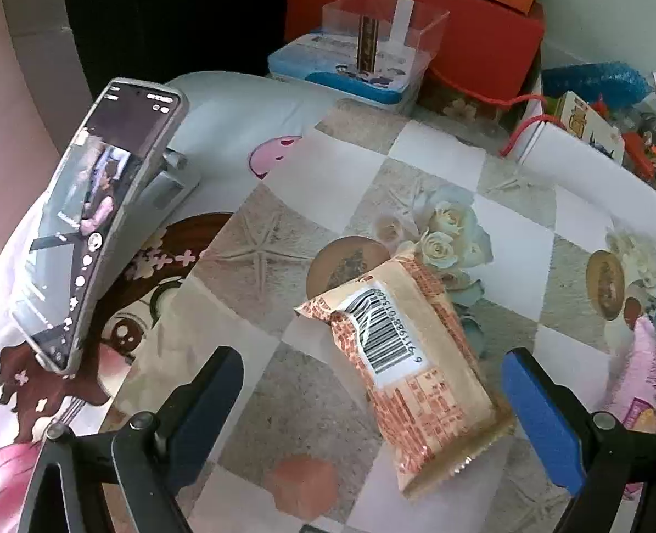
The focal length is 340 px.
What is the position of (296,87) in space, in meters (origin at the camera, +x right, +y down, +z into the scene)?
(-0.032, -0.155, 0.265)

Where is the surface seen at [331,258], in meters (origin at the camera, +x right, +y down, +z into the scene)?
(0.002, -0.004, 0.174)

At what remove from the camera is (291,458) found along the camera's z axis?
12.9cm

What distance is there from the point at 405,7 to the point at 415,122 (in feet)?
0.559

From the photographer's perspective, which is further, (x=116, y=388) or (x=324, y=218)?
(x=324, y=218)

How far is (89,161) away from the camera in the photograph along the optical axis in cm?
14.8

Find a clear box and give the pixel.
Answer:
(383, 34)

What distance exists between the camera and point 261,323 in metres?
0.154

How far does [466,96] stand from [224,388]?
383 millimetres

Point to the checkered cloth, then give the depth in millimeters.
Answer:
[526, 232], 184 millimeters

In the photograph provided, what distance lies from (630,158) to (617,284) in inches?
10.10

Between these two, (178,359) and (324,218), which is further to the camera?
(324,218)

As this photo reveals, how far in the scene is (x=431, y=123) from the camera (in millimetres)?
338

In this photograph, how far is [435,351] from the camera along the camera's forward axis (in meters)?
0.116

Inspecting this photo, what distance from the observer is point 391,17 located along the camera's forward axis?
0.287m

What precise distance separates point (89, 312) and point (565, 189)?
328 millimetres

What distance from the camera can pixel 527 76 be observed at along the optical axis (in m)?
0.288

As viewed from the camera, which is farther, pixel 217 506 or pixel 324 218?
pixel 324 218

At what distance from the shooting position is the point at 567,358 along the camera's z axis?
0.491 ft
